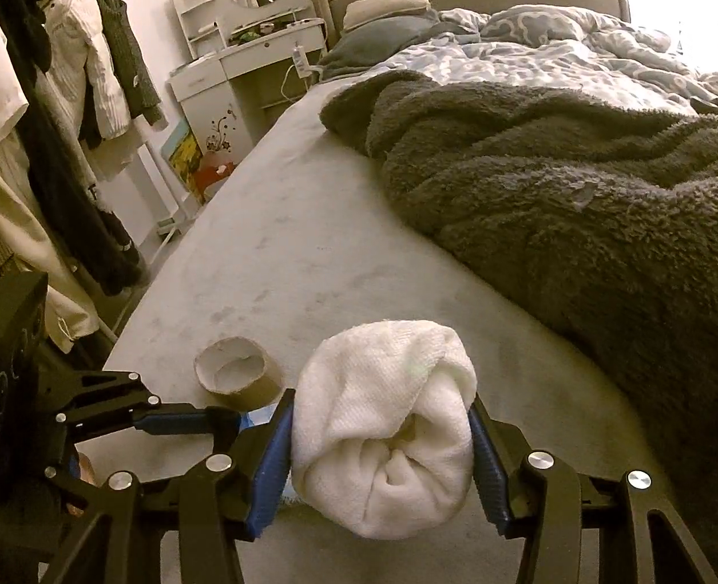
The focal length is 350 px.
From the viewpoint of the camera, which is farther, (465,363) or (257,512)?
(465,363)

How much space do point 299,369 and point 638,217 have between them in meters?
0.195

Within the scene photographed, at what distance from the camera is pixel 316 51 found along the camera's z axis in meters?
1.268

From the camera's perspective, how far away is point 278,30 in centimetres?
128.1

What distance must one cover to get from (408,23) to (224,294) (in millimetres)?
1120

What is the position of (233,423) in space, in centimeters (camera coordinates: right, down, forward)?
(-7.0, 7.2, 17.7)

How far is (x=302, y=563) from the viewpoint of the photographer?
0.124m

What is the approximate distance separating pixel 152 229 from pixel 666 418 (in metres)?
1.686

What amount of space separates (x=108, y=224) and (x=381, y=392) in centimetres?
100.4

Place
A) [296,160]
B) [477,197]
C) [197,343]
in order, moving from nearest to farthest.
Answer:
1. [477,197]
2. [197,343]
3. [296,160]

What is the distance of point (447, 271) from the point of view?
230 millimetres

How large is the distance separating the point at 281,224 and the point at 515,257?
0.237 meters

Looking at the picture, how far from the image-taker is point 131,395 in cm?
17.1

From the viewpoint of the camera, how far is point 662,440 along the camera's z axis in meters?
0.099

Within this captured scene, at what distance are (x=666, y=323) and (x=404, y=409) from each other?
0.348 ft

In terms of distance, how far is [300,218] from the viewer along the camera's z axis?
1.121ft

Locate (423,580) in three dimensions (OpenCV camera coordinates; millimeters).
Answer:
(25, 119, 107)

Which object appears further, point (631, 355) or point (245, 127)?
point (245, 127)

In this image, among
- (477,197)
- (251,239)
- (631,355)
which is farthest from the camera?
(251,239)

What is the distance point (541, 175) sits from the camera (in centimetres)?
17.4

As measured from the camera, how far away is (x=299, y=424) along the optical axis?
0.099m

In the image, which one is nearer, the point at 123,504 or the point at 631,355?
the point at 123,504

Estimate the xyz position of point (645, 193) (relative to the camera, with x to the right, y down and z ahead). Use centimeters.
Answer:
(12.4, -4.5, 11.1)
